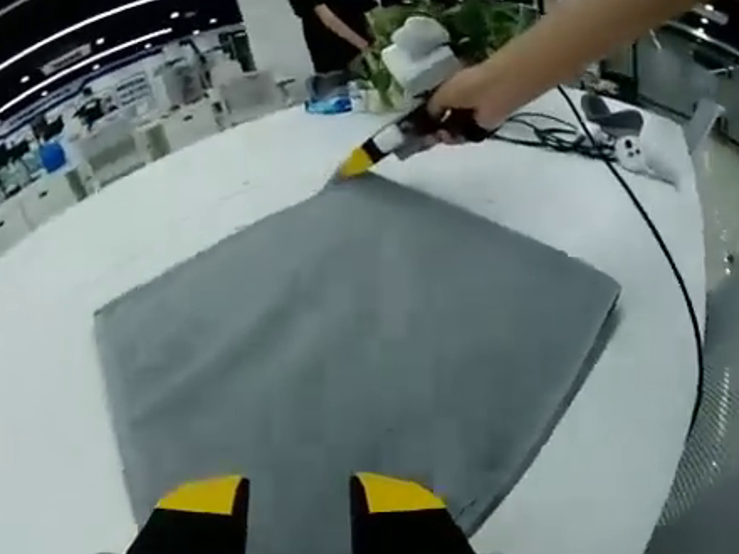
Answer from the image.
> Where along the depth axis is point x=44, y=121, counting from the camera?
131.4in
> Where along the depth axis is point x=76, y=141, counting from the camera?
75.5in
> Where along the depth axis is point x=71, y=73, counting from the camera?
142.3in
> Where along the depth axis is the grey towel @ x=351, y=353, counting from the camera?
9.1in
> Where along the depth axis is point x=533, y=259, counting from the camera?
11.7in
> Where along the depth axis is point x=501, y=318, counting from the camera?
9.6in
